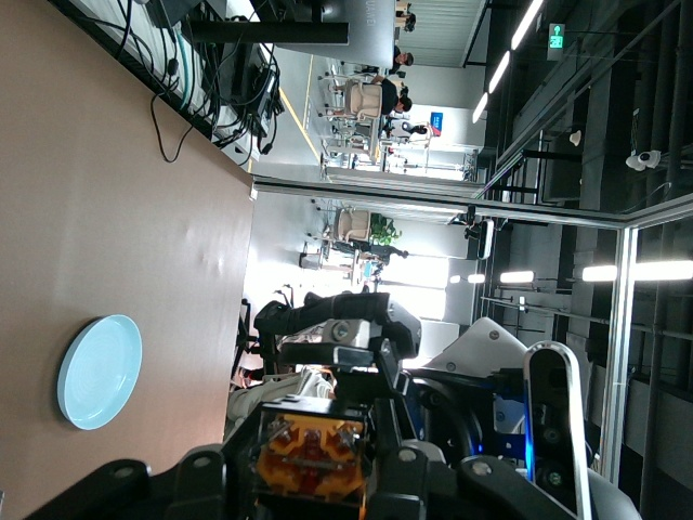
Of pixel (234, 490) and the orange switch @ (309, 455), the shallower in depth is pixel (234, 490).
